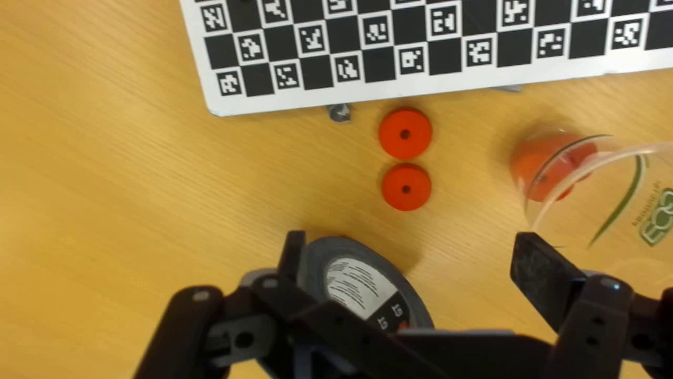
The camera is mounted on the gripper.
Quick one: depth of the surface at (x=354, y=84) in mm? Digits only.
247

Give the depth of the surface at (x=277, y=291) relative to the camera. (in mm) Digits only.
111

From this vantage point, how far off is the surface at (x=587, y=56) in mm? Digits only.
225

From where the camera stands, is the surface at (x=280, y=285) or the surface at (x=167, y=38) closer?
surface at (x=280, y=285)

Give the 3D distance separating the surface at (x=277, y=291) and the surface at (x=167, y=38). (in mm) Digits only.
230

